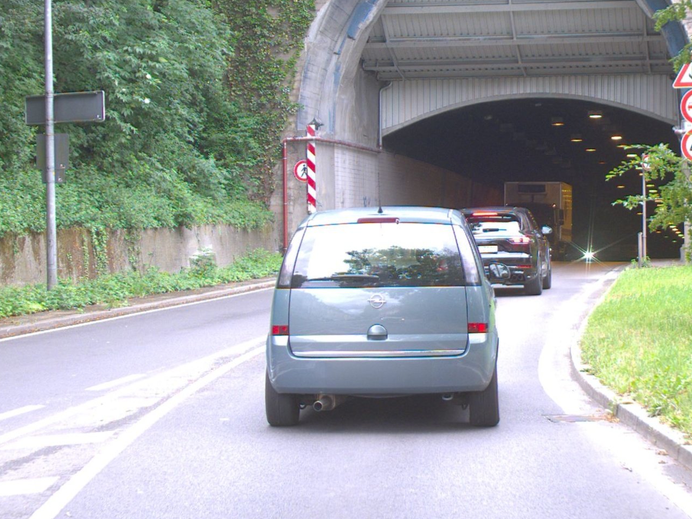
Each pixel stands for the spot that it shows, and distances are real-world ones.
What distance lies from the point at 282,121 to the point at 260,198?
8.73 ft

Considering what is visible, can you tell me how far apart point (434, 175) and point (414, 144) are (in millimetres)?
4220

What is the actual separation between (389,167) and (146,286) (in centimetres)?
2602

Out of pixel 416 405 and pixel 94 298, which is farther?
pixel 94 298

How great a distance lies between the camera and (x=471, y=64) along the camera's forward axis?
57710 millimetres

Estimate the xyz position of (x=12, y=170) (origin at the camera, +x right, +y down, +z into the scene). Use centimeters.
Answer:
(-591, -156, 3302)

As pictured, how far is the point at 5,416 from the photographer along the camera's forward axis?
582 inches

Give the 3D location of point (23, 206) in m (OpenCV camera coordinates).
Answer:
(-5.37, -0.87, 31.01)

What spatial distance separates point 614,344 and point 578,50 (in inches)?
1500

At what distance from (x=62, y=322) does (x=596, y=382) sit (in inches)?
449

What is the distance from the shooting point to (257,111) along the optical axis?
51.8m

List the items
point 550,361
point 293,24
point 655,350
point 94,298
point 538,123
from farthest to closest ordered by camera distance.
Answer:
point 538,123 > point 293,24 > point 94,298 > point 550,361 > point 655,350

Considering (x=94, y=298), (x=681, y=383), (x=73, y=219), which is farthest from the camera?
(x=73, y=219)

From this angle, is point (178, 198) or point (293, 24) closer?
point (178, 198)

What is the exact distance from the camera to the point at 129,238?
36.4 metres

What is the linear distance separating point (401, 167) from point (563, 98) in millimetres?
5916

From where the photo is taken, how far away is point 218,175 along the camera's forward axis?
4727 centimetres

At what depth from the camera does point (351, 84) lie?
5388cm

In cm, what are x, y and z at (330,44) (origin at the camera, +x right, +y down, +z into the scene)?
(-44, -594, 5164)

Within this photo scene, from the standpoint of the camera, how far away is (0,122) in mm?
33077

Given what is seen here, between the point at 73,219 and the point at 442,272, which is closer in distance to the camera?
the point at 442,272

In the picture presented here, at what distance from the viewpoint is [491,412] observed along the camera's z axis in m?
12.6

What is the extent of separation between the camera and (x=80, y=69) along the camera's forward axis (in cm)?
3726
